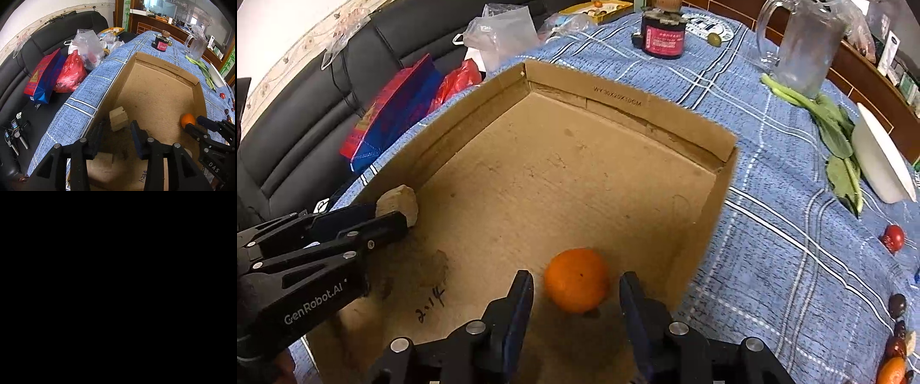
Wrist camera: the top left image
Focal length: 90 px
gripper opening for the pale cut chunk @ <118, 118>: 0.026 m
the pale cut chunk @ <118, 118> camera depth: 0.124 m
